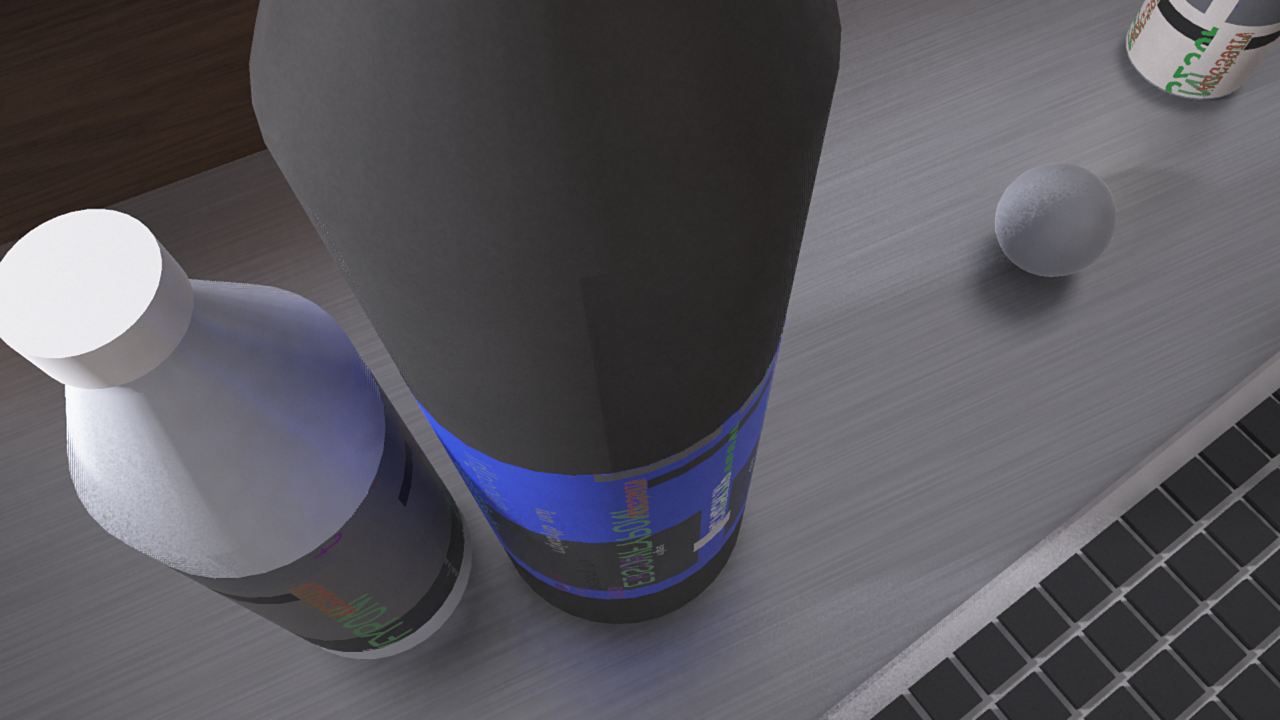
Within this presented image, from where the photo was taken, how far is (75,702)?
1.097ft

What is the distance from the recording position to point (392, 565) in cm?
27.5

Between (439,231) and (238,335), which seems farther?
(238,335)

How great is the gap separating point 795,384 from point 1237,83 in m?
0.232

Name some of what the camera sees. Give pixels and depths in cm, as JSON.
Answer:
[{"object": "bottle", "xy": [236, 438], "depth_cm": 20.2}]

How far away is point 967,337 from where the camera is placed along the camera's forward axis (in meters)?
0.382

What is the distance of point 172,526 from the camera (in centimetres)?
20.8

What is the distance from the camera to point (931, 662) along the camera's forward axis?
31.8cm

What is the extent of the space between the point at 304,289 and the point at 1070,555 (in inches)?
11.85

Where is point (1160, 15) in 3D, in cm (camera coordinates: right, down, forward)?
(21.2, -14.0, 40.6)

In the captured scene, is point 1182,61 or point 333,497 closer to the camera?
point 333,497

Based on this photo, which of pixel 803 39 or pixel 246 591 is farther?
pixel 246 591

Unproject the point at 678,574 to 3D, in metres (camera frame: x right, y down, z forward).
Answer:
(0.011, 0.063, 0.295)

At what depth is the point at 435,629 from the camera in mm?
339

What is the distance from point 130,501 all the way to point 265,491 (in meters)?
0.027

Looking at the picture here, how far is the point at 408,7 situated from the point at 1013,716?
0.284 meters

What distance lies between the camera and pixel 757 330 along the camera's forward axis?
177 millimetres

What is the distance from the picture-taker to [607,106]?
11.7 centimetres
